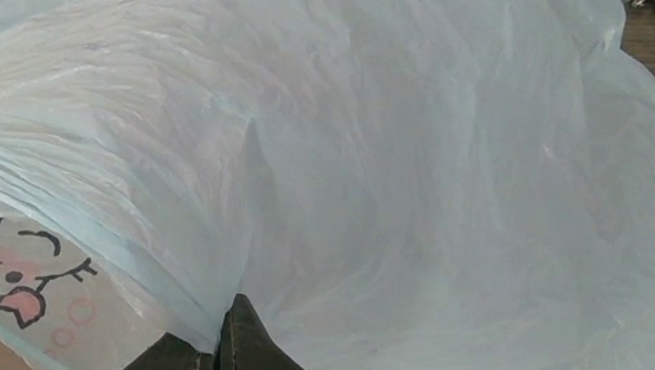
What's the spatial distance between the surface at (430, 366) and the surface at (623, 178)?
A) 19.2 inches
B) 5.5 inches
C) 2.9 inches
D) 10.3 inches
B
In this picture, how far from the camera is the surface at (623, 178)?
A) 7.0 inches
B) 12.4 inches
B
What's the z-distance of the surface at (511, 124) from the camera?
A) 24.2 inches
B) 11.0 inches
B
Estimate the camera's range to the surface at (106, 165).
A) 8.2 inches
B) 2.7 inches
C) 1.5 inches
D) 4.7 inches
D
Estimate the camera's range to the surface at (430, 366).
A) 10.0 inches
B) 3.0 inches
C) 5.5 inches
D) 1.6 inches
A
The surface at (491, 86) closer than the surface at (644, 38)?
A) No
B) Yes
B
